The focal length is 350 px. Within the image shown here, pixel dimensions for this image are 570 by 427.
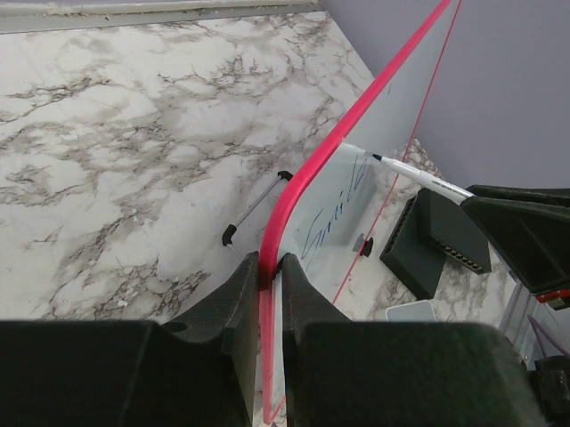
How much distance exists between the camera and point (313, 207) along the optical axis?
0.152 m

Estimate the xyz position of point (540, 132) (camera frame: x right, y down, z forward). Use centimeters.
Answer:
(45.2, -15.2, 61.8)

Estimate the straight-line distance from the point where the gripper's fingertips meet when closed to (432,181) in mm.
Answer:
150

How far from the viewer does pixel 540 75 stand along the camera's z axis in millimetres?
584

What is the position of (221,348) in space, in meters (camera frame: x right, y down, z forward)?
(-0.011, 0.021, 0.057)

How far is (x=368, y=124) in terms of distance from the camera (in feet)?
0.607

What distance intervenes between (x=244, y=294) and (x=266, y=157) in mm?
400

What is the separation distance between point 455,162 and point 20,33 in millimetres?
739

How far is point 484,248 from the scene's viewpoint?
0.607m

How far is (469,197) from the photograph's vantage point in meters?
0.241

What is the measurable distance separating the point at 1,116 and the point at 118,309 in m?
0.213

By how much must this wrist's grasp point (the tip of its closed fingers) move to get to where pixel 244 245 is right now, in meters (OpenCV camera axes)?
(-0.044, 0.013, 0.262)

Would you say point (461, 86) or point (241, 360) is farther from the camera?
point (461, 86)

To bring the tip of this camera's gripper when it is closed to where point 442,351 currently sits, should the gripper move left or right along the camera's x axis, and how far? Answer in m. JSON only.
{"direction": "right", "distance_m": 0.021}

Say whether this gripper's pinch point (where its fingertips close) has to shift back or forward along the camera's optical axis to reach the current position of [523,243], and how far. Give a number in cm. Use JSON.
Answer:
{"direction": "forward", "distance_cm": 8.9}

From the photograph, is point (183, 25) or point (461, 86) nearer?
point (183, 25)

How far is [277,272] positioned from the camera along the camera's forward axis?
136mm

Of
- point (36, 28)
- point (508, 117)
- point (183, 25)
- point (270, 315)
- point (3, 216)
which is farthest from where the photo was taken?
point (508, 117)

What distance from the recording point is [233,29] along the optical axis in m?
0.551

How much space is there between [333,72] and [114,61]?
0.392m

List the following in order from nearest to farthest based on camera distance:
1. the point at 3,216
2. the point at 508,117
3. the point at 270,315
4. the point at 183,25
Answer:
1. the point at 270,315
2. the point at 3,216
3. the point at 183,25
4. the point at 508,117

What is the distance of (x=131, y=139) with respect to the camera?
1.267 feet

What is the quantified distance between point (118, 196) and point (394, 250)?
37.6cm

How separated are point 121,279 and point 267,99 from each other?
0.337 m

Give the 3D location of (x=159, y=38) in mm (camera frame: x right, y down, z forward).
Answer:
(-171, -240, 462)

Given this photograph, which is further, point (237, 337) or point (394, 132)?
point (394, 132)

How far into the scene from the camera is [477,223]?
0.806ft
